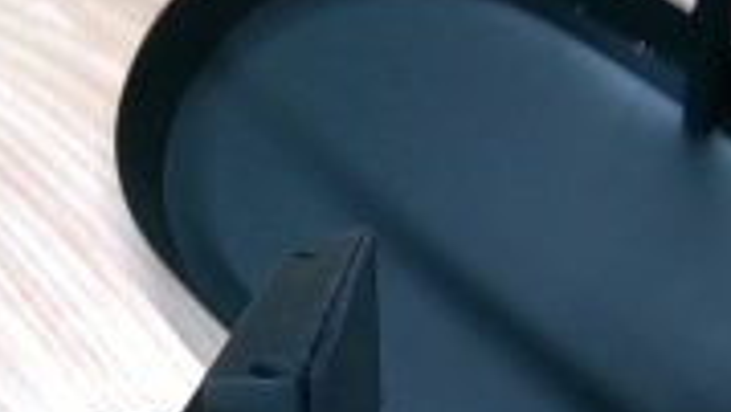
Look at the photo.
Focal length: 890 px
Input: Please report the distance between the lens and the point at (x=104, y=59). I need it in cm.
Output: 33.5 cm.
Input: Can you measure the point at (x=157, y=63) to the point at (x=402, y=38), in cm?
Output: 7.9 cm.
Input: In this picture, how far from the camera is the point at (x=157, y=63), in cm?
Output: 29.7 cm.
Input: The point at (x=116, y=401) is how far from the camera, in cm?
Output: 27.2 cm.
